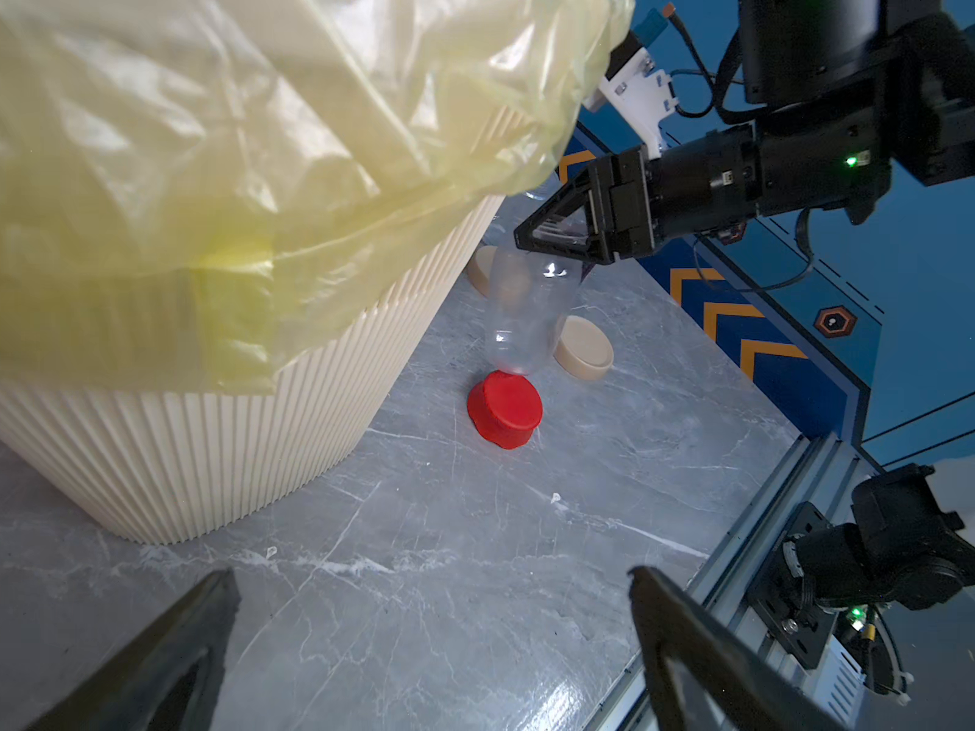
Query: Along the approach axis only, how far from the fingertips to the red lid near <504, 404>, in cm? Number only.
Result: 26.1
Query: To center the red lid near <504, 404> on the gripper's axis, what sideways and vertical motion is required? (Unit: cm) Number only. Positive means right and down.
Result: (6.3, 12.1)
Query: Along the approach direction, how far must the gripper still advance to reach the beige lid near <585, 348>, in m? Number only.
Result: 0.378
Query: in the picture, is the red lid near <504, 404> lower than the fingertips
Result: no
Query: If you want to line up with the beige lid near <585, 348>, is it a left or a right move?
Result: right
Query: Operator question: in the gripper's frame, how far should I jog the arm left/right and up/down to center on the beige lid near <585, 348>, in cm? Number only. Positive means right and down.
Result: (17.8, 12.2)
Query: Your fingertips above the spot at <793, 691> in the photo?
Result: yes
